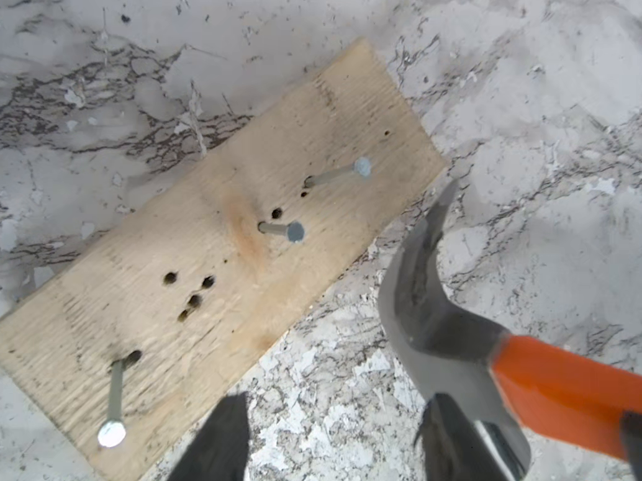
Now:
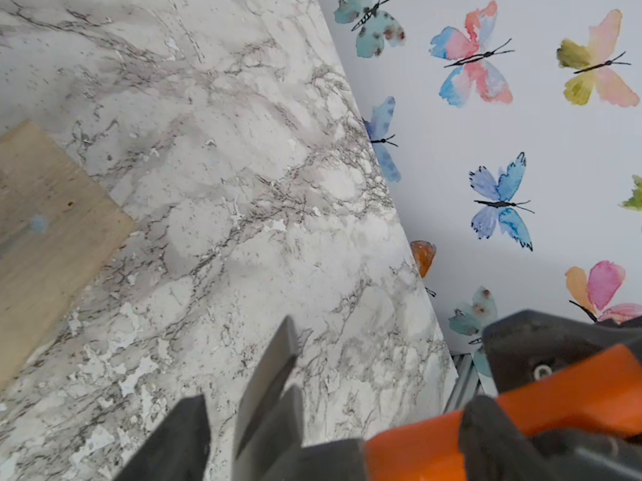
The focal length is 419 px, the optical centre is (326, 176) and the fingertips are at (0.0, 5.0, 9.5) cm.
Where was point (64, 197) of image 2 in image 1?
[382, 125]
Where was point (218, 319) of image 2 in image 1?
[508, 282]
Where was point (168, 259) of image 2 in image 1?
[467, 202]
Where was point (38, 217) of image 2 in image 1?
[361, 159]
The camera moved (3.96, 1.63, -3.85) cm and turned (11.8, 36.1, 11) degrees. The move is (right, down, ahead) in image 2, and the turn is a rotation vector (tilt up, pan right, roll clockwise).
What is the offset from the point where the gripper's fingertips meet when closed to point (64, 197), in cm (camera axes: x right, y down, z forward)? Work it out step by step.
In image 1: (382, 125)
Lens distortion: small, but non-square pixels can throw off triangulation
Depth by eye ≈ 23.0 cm
Right of the camera = (x − centre x) × depth ÷ focal length = (64 − 326) × 23.0 ÷ 419 = -14.4 cm
Down from the camera = (y − centre y) × depth ÷ focal length = (197 − 176) × 23.0 ÷ 419 = 1.2 cm
From the fingertips = (right, down, depth) − fingertips = (-14.4, 1.2, 23.0) − (0.0, 5.0, 9.5) = (-14.4, -3.8, 13.5) cm
Between the fingers? no
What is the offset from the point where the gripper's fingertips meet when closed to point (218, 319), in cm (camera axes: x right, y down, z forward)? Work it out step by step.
In image 1: (508, 282)
Lens distortion: small
With the camera's turn undone = (508, 282) rotated by (-11.8, -36.1, -11) degrees = (261, 358)
Disparity in x = 261 − 218 = 43 px
Pixels from centre = 261 − 326 = -65 px
Depth = (focal length × move right − pixels from centre × move ahead) ÷ disparity = (419 × 3.96 − (-65) × (-3.85)) ÷ 43 = (1659.24 − 250.25) ÷ 43 = 1408.99 ÷ 43 = 32.8 cm
Right of the camera ≈ -8.5 cm
Down from the camera ≈ 10.6 cm
From the fingertips = (right, down, depth) − fingertips = (-8.5, 10.6, 32.8) − (0.0, 5.0, 9.5) = (-8.5, 5.6, 23.3) cm
Between the fingers? no
